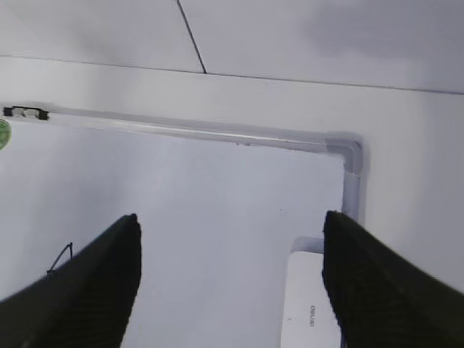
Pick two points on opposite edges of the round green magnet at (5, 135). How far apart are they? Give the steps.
Real size ≈ 4.2 cm
Endpoints: (5, 120), (5, 146)
Size in pixels = 146 − 120 = 26 px
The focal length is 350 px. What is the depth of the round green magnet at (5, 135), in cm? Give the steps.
Distance from the camera = focal length × real size / size in pixels = 350 × 4.2 / 26 = 56.5 cm
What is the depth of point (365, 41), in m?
0.414
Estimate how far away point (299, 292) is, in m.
0.415
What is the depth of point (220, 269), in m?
0.441
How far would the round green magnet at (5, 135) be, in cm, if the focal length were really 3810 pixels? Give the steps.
Distance from the camera = focal length × real size / size in pixels = 3810 × 4.2 / 26 = 615.5 cm
